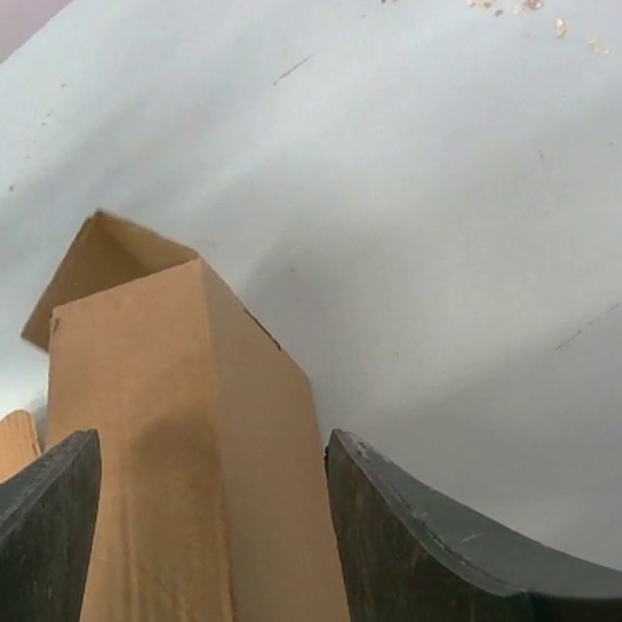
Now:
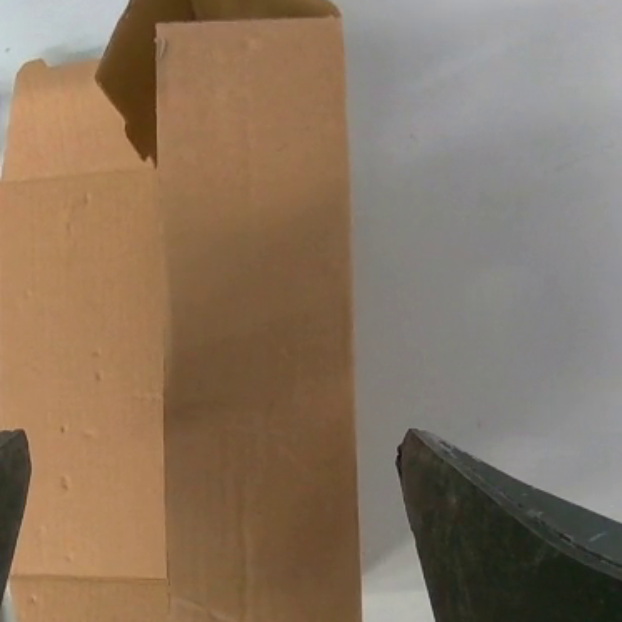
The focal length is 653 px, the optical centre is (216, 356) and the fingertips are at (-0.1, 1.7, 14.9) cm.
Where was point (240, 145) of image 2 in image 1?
[112, 387]
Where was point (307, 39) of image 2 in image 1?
[171, 283]
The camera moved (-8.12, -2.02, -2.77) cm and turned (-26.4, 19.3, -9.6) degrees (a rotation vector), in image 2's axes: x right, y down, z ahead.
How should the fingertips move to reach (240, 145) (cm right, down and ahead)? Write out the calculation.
Match in image 1: (112, 387)
Lens distortion: small
Without the rotation = (112, 387) rotated by (26.4, -19.3, 9.6) degrees = (-140, 5)
Parallax in x = -140 - 240 = -380 px
Pixels from centre = -140 - 216 = -356 px
Depth = (focal length * move right - pixels from centre * move ahead) / parallax = (653 * (-8.12) - (-356) * (-2.77)) / (-380) = (-5302.36 - 986.12) / (-380) = -6288.48 / (-380) = 16.5 cm
Right of the camera = (x - centre x) * depth / focal length = (240 - 216) * 16.5 / 653 = 0.6 cm
Down from the camera = (y - centre y) * depth / focal length = (145 - 356) * 16.5 / 653 = -5.3 cm
Offset = (right, down, depth) - fingertips = (0.6, -5.3, 16.5) - (-0.1, 1.7, 14.9) = (0.7, -7.0, 1.6) cm
Between the fingers? no
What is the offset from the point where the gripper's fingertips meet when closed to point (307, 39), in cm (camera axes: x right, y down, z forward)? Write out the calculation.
Match in image 1: (171, 283)
Lens distortion: small
Without the rotation = (171, 283) rotated by (26.4, -19.3, 9.6) degrees = (-53, -123)
Parallax in x = -53 - 307 = -360 px
Pixels from centre = -53 - 216 = -269 px
Depth = (focal length * move right - pixels from centre * move ahead) / parallax = (653 * (-8.12) - (-269) * (-2.77)) / (-360) = (-5302.36 - 745.13) / (-360) = -6047.49 / (-360) = 16.8 cm
Right of the camera = (x - centre x) * depth / focal length = (307 - 216) * 16.8 / 653 = 2.3 cm
Down from the camera = (y - centre y) * depth / focal length = (39 - 356) * 16.8 / 653 = -8.2 cm
Offset = (right, down, depth) - fingertips = (2.3, -8.2, 16.8) - (-0.1, 1.7, 14.9) = (2.4, -9.9, 1.9) cm
Between the fingers? no
